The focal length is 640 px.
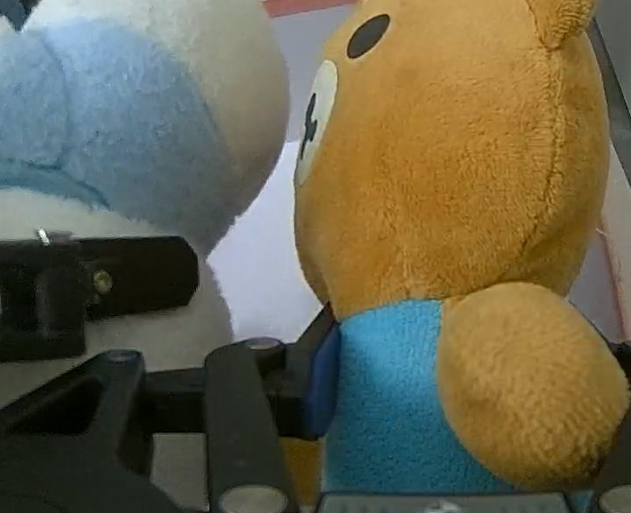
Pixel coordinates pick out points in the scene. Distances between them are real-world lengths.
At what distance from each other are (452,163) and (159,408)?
0.202ft

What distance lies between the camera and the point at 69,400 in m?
0.084

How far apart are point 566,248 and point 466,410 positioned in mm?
37

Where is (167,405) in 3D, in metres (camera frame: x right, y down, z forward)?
(-0.022, 0.022, 0.091)

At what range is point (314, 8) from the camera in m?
0.323

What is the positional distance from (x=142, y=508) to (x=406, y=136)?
0.077 m

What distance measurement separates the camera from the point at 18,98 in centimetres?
13.9

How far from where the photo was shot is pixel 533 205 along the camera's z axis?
9.9 centimetres

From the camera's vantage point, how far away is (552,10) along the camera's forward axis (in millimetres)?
97

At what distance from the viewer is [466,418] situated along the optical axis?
0.285 feet

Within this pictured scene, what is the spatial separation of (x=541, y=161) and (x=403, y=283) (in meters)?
0.031

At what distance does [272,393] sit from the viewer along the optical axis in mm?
95

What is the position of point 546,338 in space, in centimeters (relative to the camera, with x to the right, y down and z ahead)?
(3.1, 1.2, 8.5)

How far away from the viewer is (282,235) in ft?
1.209

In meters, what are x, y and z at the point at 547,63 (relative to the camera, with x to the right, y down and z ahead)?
(0.038, -0.032, 0.098)

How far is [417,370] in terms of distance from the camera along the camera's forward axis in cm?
10.0

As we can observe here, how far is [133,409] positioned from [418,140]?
0.065 m
